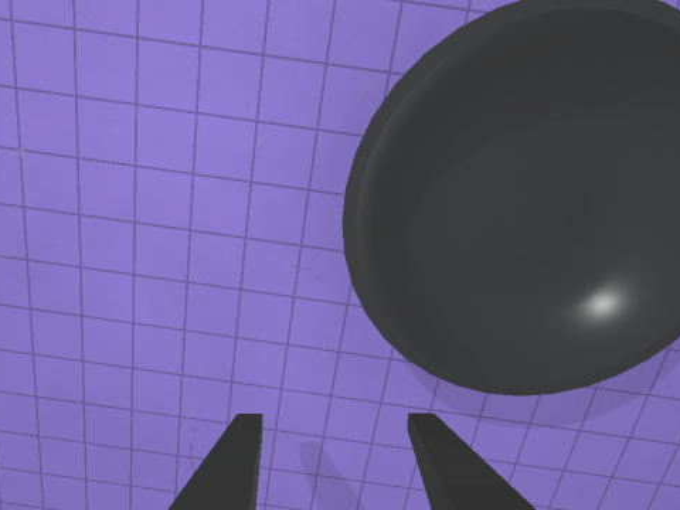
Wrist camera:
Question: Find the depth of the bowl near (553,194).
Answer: 107mm

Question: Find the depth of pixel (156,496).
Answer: 135mm

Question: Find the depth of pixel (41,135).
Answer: 100mm

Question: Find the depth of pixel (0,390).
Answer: 121mm

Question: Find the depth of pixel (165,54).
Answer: 96mm

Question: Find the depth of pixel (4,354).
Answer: 117mm

